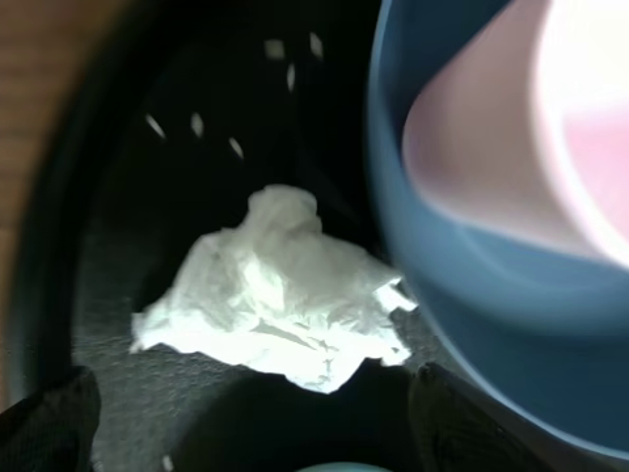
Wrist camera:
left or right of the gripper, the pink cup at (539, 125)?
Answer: Right!
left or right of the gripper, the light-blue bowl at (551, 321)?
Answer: Right!
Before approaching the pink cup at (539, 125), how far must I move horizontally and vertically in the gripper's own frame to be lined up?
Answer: It's 2.0 in right and 2.2 in up.
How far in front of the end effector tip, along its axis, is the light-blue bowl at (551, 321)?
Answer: Around 2.5 in forward.
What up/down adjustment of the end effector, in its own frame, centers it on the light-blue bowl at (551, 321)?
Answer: Go 1.2 in down.
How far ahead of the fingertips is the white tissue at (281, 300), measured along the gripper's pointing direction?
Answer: 1.6 in ahead.
